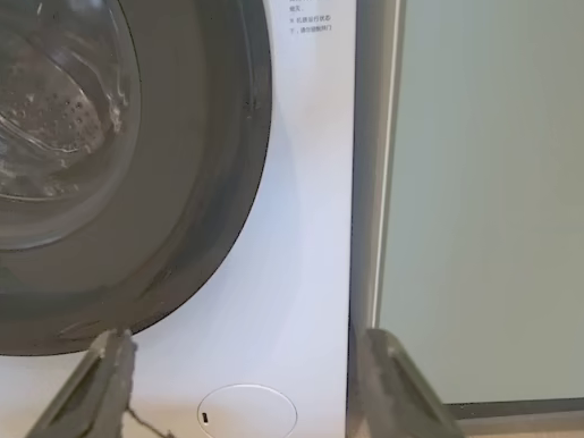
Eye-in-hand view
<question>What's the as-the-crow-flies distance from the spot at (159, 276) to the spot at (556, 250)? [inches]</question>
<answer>14.5 in</answer>
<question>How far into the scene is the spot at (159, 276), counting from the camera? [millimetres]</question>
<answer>465 mm</answer>
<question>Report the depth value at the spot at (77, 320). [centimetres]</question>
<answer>48.4 cm</answer>
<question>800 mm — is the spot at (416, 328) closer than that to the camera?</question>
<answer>Yes</answer>
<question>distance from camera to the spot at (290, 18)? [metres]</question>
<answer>0.404 m</answer>
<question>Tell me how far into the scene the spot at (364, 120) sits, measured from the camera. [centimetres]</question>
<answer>46.6 cm</answer>
